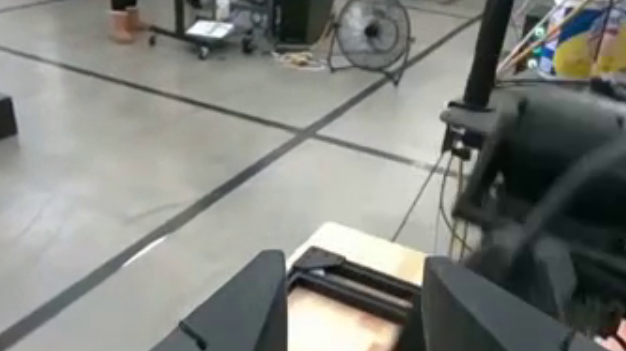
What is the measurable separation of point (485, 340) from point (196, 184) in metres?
2.771

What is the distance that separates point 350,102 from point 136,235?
70.79 inches

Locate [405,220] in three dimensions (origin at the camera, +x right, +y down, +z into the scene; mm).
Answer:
(393, 192, 2610)

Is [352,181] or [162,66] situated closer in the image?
[352,181]

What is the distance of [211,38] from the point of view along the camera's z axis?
4.354 meters

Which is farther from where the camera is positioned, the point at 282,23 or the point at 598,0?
the point at 282,23

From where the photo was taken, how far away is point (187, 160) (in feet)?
9.814

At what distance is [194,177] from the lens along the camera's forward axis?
2.844m

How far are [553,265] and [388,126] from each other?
3.289m

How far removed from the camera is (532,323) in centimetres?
7.9

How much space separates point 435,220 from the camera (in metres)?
2.633

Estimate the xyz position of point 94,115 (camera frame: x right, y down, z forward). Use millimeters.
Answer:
(-1226, -339, 3405)

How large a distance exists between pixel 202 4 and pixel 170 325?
131.60 inches

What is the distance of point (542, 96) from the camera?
27.9cm

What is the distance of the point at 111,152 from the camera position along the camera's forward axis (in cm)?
300.9

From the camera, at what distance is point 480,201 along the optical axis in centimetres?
26.9

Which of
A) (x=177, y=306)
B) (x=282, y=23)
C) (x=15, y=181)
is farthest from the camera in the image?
(x=282, y=23)

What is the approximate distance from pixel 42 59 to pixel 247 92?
5.039 ft

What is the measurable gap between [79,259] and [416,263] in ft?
5.523

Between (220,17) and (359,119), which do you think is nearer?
(359,119)

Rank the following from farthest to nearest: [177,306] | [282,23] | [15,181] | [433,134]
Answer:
[282,23] > [433,134] > [15,181] > [177,306]

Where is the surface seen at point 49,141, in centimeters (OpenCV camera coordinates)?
(-133.9, -17.3, 307.4)

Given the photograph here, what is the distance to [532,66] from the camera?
1304 mm
